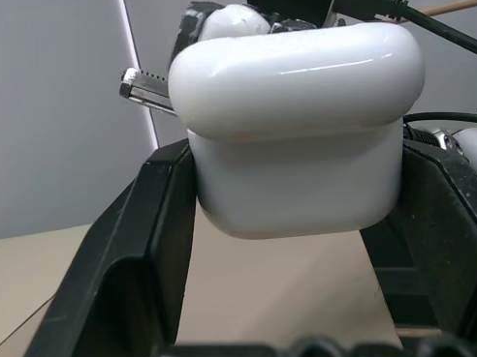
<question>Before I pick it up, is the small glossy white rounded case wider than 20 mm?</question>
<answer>Yes.</answer>
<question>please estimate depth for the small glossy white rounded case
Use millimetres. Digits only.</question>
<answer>73</answer>
